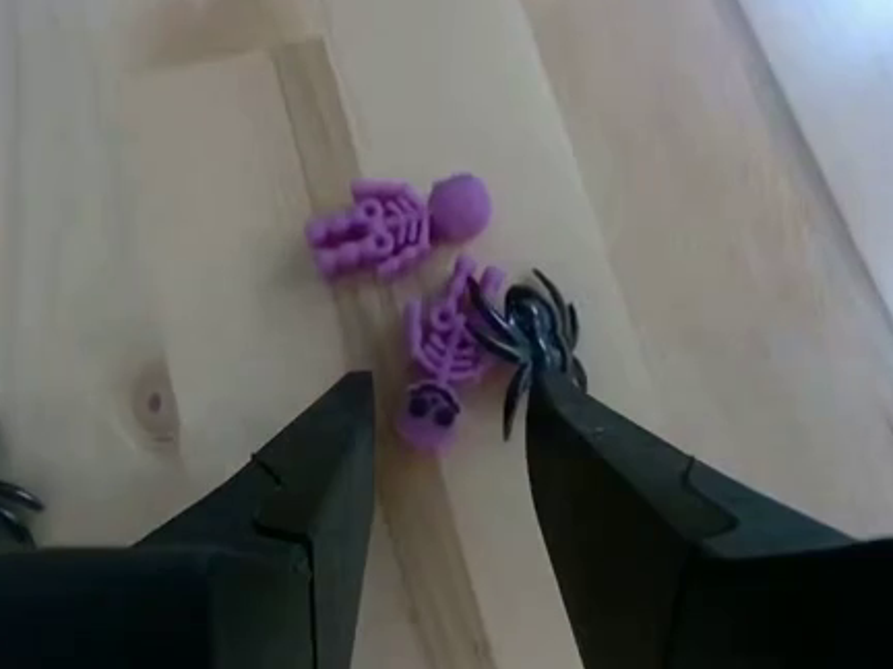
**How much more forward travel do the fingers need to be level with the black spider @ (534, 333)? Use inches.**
Approx. 0.6 inches

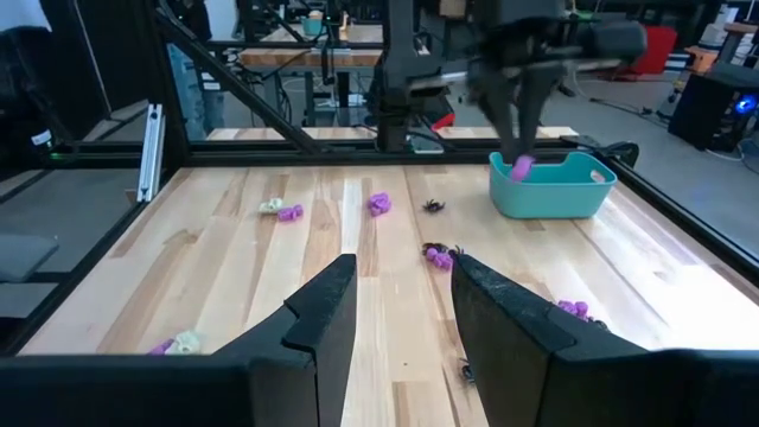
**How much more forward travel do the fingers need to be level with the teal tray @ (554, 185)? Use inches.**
Approx. 14.5 inches

